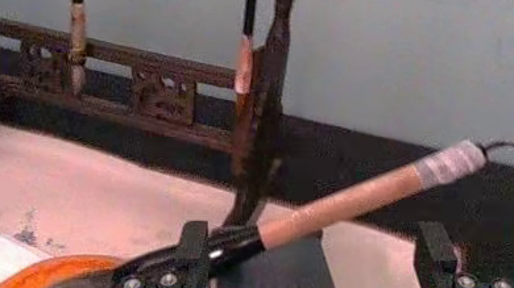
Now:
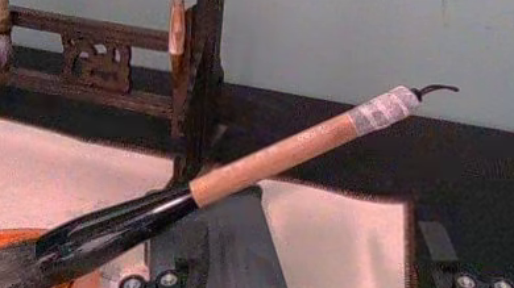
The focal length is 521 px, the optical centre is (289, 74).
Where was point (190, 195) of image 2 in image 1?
[258, 237]
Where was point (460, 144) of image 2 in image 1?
[511, 188]
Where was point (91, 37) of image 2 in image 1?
[159, 71]
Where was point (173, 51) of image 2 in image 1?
[239, 91]
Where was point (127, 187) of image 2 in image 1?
[185, 216]
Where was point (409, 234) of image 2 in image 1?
hidden
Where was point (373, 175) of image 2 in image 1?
[424, 217]
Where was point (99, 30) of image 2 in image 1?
[167, 65]
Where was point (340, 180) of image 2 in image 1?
[392, 221]
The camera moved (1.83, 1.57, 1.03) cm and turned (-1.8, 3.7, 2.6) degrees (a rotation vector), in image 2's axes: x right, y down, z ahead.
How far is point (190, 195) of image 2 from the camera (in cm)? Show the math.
In image 1: (258, 237)
Lens distortion: small
Corrected for the turn = (258, 237) rotated by (1.8, -3.7, -2.6) degrees = (232, 222)
Shift in x = 232 - 190 = 42 px
Pixels from centre = 232 - 289 = -57 px
Depth = (focal length * move right - pixels from centre * move ahead) / shift = (521 * 1.83 - (-57) * 1.03) / 42 = (953.43 - (-58.71)) / 42 = 1012.14 / 42 = 24.1 cm
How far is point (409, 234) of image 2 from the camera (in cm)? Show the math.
In image 1: hidden, so can't triangulate
Depth by eye: about 33.2 cm
